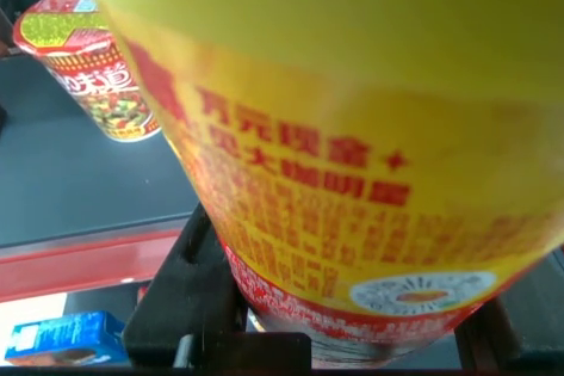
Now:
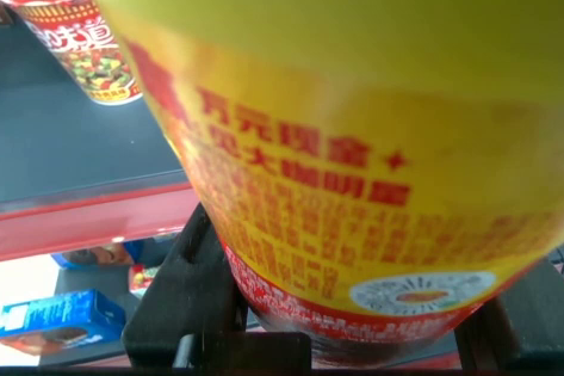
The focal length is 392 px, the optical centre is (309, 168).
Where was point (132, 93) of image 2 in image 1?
[147, 131]
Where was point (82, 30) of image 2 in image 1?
[101, 76]
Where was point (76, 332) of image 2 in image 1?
[85, 353]
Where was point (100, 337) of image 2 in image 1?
[108, 357]
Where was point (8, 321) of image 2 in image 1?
[19, 341]
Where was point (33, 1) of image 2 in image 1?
[55, 52]
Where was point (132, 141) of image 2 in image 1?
[147, 180]
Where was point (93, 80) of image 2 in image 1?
[110, 120]
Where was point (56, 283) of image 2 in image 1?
[65, 303]
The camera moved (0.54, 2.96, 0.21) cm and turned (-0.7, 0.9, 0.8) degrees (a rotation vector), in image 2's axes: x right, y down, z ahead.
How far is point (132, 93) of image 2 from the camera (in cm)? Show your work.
Match in image 1: (147, 131)
Lens distortion: small
Without the rotation = (147, 131) rotated by (0.7, -0.9, -0.8) degrees = (139, 128)
Disparity in y = 128 - 93 = 35 px
Pixels from centre = 128 - 168 = -40 px
Depth = (focal length * move down - pixels from centre * move ahead) / disparity = (392 * 2.96 - (-40) * 0.21) / 35 = (1160.32 - (-8.4)) / 35 = 1168.72 / 35 = 33.4 cm
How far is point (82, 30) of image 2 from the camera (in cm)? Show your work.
Match in image 1: (101, 76)
Lens distortion: small
Without the rotation = (101, 76) rotated by (0.7, -0.9, -0.8) degrees = (91, 73)
Disparity in y = 73 - 30 = 43 px
Pixels from centre = 73 - 168 = -95 px
Depth = (focal length * move down - pixels from centre * move ahead) / disparity = (392 * 2.96 - (-95) * 0.21) / 43 = (1160.32 - (-19.95)) / 43 = 1180.27 / 43 = 27.4 cm
